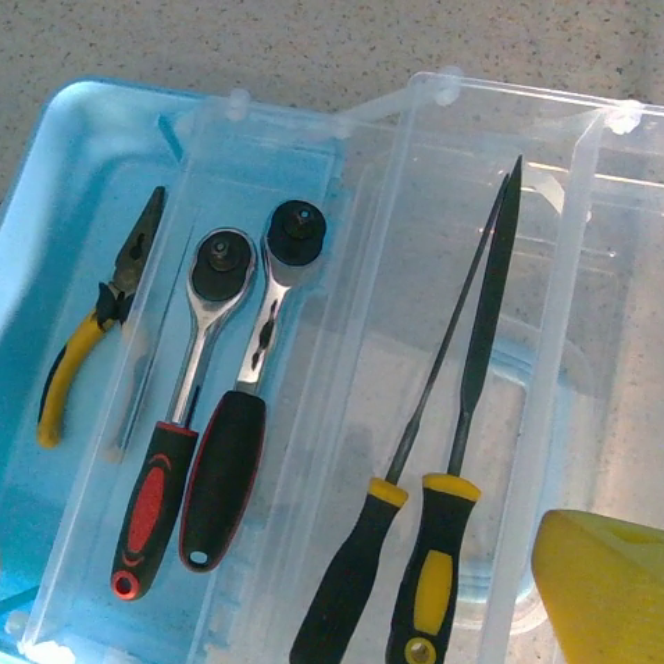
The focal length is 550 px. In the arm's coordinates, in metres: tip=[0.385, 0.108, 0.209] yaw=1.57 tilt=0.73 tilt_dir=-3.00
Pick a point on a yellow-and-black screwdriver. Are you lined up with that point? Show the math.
Yellow-and-black screwdriver: at (427, 596)
Going straight down, the gripper lands at: (309, 501)
Offset right in the picture ≈ 0.038 m
Offset up in the picture ≈ -0.023 m
Picture right, in the arm's axes = (cos(yaw), sin(yaw)) = (cos(1.57), sin(1.57)) = (0.001, 1.000)
Picture up, in the arm's axes = (-sin(yaw), cos(yaw)) = (-1.000, 0.001)
Move = offset right × picture right + offset up × picture up = 0.038 × (0.001, 1.000) + (-0.023) × (-1.000, 0.001) = (0.023, 0.038) m
Target = tip + move = (0.385, 0.108) + (0.023, 0.038) = (0.408, 0.146) m
Distance to move = √(0.023² + 0.038²) = 0.044 m
Lined up (within 0.02 m)? 0.044 ≥ 0.02, so no
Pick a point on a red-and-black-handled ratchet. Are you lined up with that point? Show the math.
Red-and-black-handled ratchet: at (220, 274)
Going straight down, the gripper lands at: (309, 501)
Offset right in the picture ≈ -0.029 m
Offset up in the picture ≈ 0.091 m
Picture right, in the arm's axes = (cos(yaw), sin(yaw)) = (cos(1.57), sin(1.57)) = (0.001, 1.000)
Picture up, in the arm's axes = (-sin(yaw), cos(yaw)) = (-1.000, 0.001)
Move = offset right × picture right + offset up × picture up = -0.029 × (0.001, 1.000) + 0.091 × (-1.000, 0.001) = (-0.091, -0.029) m
Target = tip + move = (0.385, 0.108) + (-0.091, -0.029) = (0.294, 0.079) m
Distance to move = √((-0.091)² + (-0.029)²) = 0.096 m
Lined up (within 0.02 m)? 0.096 ≥ 0.02, so no
